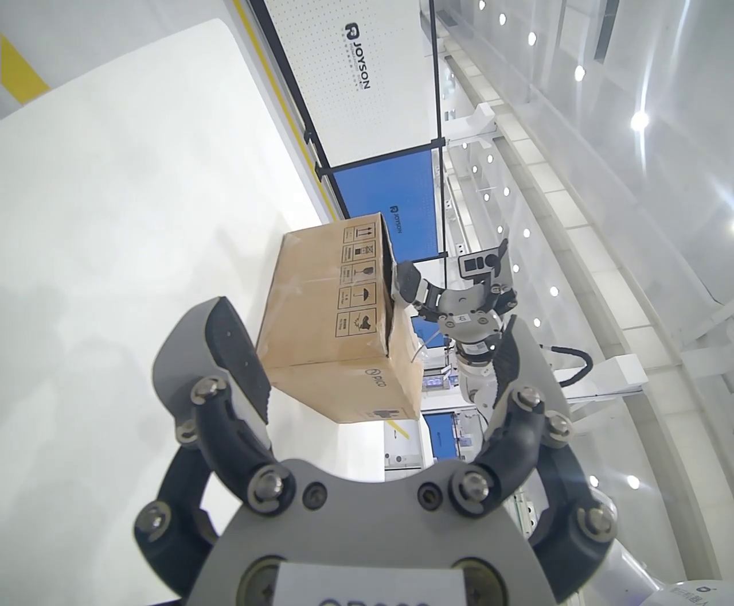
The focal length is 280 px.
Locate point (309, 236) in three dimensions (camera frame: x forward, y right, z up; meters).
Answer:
(0.424, -0.097, 0.104)

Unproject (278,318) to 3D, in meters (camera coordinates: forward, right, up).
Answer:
(0.347, -0.119, -0.019)

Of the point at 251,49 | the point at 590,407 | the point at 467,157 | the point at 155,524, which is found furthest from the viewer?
the point at 467,157

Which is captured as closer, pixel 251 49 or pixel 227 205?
pixel 227 205

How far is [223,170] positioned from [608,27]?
609.8 cm

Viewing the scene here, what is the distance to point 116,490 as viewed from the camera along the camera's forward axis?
163 millimetres

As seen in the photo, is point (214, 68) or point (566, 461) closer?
point (566, 461)

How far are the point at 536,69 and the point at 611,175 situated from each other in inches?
104.01

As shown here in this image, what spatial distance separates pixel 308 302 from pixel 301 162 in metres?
2.128

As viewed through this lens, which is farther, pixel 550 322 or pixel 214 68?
pixel 550 322

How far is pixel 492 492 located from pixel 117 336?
23.8 centimetres

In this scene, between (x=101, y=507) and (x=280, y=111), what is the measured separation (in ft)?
7.514

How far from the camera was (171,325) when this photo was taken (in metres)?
0.225

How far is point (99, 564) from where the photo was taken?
0.142m

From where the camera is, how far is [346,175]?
8.167ft

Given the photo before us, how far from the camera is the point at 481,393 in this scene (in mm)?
370

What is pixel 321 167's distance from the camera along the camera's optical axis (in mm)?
2442

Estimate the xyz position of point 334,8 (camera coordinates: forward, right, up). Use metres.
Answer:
(1.563, -0.244, 1.816)

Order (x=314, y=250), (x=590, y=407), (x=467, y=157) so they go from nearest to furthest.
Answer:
(x=314, y=250)
(x=590, y=407)
(x=467, y=157)

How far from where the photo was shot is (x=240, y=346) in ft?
0.330

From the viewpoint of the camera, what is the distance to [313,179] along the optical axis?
2.318 meters

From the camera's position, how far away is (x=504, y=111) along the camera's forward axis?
19.632 feet

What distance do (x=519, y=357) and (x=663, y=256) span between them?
18.842 feet
